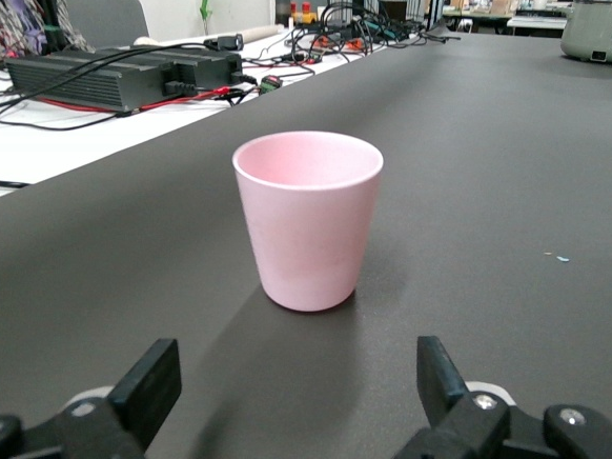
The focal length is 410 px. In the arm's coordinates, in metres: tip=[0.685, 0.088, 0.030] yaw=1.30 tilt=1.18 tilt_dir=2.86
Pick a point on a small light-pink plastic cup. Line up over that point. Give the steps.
Small light-pink plastic cup: pixel (309, 242)
Where the gripper would land: (302, 404)
Gap right in the image ~ 0.004 m
Gap up in the image ~ 0.048 m
Image right, in the arm's axes = (cos(yaw), sin(yaw)) = (cos(1.30), sin(1.30)) = (0.267, 0.964)
Image up, in the arm's axes = (-sin(yaw), cos(yaw)) = (-0.964, 0.267)
Move = gap right * image right + gap up * image up = 0.004 * (0.267, 0.964) + 0.048 * (-0.964, 0.267) = (-0.045, 0.017) m
New position = tip + move = (0.685, 0.088) + (-0.045, 0.017) = (0.640, 0.105) m
Length of the move = sqrt((-0.045)**2 + 0.017**2) = 0.048 m
Lined up already (within 0.02 m)? 0.048 >= 0.02, so no
